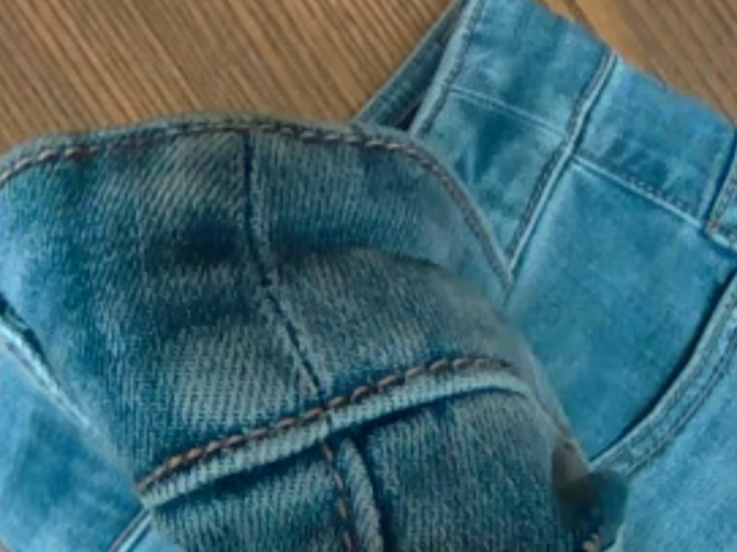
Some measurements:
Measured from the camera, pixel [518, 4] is 10 inches away.
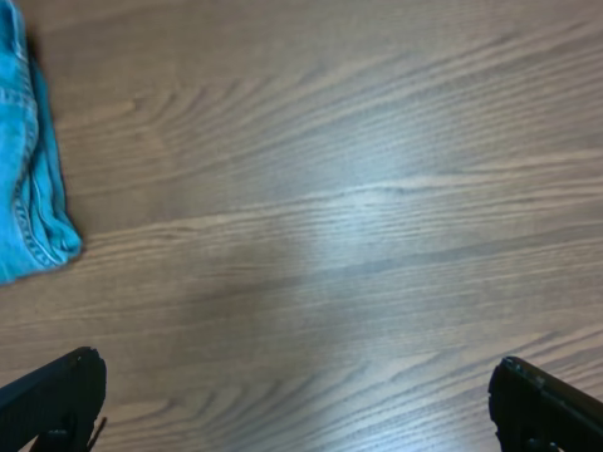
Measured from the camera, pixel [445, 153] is 15 inches away.
